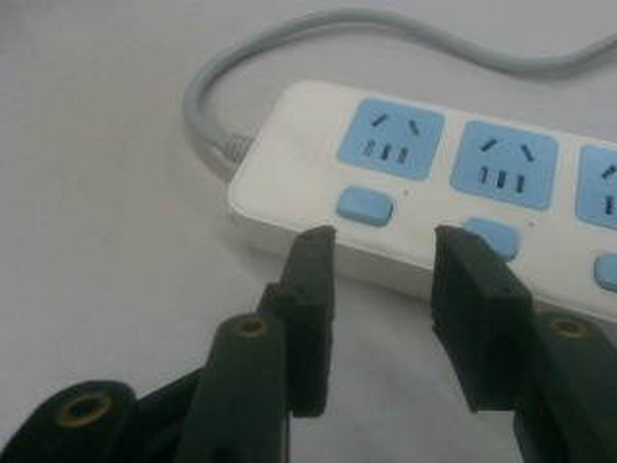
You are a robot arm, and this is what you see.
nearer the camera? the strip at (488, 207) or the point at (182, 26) strip at (488, 207)
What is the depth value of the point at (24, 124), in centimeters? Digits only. 22.6
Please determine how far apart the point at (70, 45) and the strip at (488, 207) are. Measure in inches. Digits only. 9.8
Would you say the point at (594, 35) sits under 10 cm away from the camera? nope
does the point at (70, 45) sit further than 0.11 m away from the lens yep
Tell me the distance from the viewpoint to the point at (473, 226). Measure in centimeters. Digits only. 13.2
